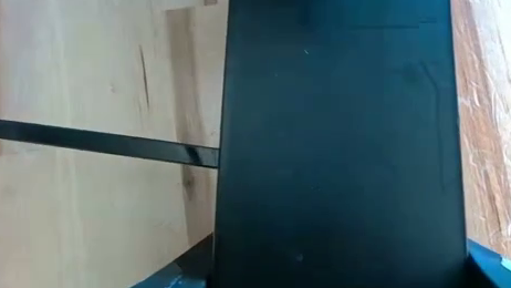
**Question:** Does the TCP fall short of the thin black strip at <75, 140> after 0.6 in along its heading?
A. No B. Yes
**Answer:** B.

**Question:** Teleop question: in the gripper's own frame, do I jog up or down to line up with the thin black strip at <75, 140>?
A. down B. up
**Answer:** B.

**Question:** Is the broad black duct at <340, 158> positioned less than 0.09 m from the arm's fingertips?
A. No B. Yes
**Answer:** B.

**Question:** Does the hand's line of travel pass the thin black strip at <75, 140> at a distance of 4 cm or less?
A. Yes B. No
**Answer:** B.

